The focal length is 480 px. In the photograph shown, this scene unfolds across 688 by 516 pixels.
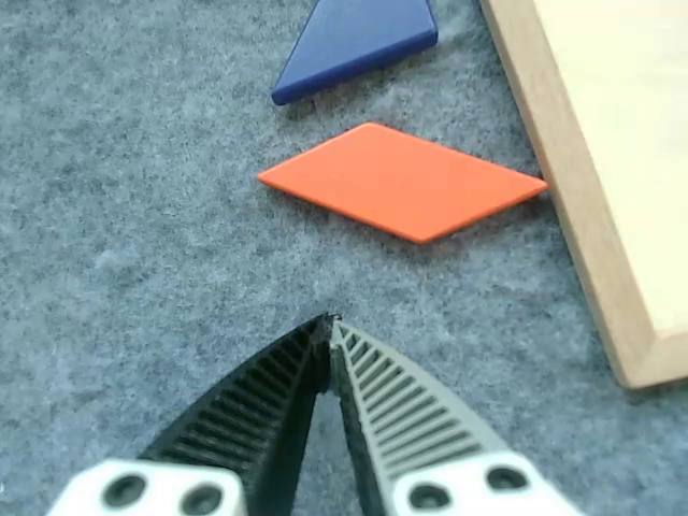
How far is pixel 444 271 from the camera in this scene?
13.0 cm

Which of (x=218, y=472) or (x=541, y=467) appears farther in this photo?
(x=541, y=467)

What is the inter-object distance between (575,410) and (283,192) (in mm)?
96

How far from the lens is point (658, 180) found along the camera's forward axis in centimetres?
12.0

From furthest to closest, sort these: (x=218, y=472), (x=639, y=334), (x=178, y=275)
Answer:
(x=178, y=275)
(x=639, y=334)
(x=218, y=472)

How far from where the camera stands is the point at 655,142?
120 mm

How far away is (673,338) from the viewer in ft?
0.372

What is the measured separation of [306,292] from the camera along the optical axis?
0.136 metres

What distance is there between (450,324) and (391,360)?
0.032 meters

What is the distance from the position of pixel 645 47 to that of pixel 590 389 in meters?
0.087

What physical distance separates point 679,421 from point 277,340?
0.100 meters

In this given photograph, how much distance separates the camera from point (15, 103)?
0.154 m

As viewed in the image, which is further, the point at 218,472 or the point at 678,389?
the point at 678,389

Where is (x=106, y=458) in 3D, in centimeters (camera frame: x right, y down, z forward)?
(-7.0, 5.9, 14.3)

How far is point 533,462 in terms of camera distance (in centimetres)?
12.4

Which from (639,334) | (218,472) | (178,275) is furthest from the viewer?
(178,275)

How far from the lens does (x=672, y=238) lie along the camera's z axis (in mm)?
119

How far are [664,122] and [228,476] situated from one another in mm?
126

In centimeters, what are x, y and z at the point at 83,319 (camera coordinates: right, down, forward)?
(-7.8, 1.8, 14.6)

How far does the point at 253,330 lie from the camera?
13.8 centimetres

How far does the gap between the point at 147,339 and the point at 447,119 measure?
0.106m

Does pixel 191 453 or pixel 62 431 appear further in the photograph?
pixel 62 431

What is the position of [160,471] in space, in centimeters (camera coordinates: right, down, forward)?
(-2.8, 3.3, 7.4)
